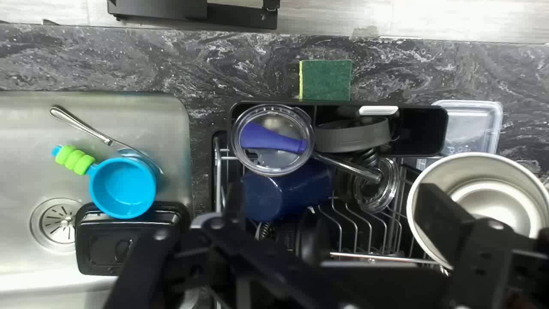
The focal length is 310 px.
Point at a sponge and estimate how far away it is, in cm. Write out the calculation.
Location: (326, 80)
Opposite edges: (299, 80), (351, 80)
Apparent span = 351 - 299 = 52 px
True span ≈ 8.4 cm
Depth = focal length · true span / apparent span = 310 · 8.4 / 52 = 50.1 cm
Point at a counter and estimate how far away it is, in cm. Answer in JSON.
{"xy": [128, 64], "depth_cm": 45.2}
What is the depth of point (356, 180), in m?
0.456
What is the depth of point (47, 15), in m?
1.074
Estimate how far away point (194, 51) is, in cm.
46.4
